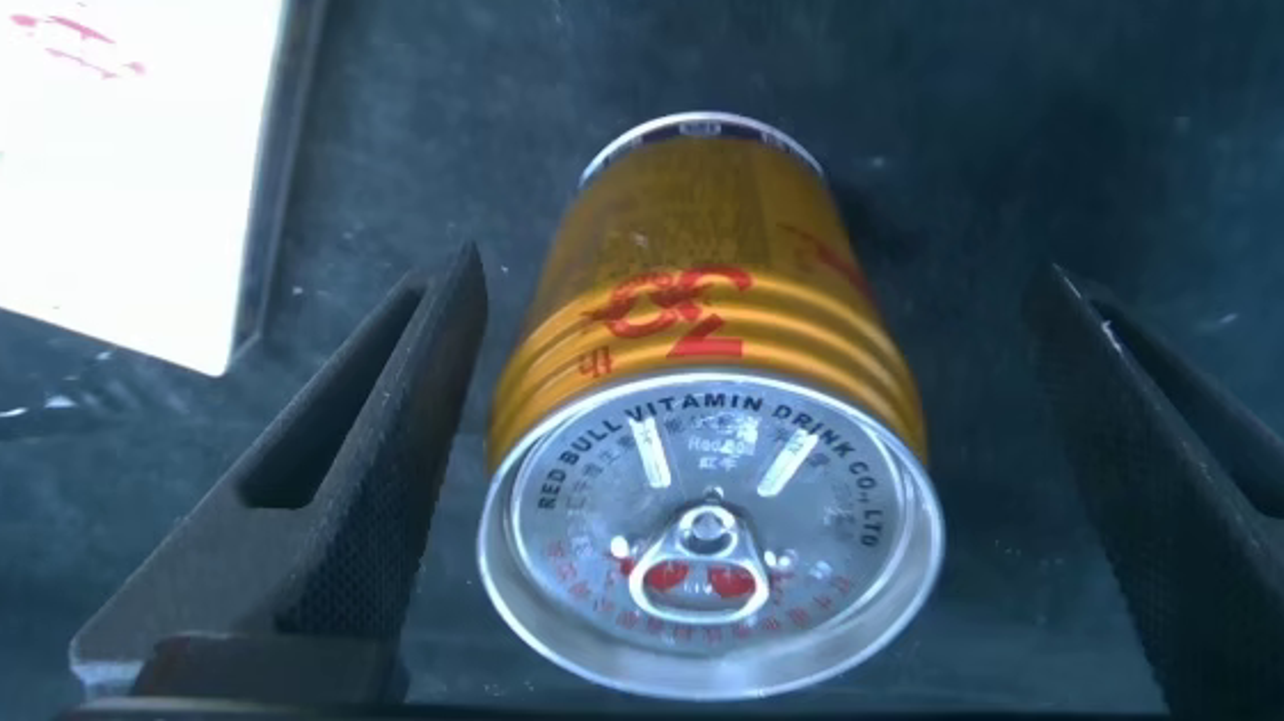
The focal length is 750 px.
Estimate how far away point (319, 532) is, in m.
0.07
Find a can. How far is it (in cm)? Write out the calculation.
Pixel: (715, 529)
Edge pixels: (487, 451), (905, 368)
Size in pixels = √((905 − 487)² + (451 − 368)²) = 426 px
True size ≈ 5.5 cm
Distance from the camera = focal length × true size / size in pixels = 750 × 5.5 / 426 = 9.7 cm
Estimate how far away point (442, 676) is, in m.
0.25
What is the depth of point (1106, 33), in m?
0.14
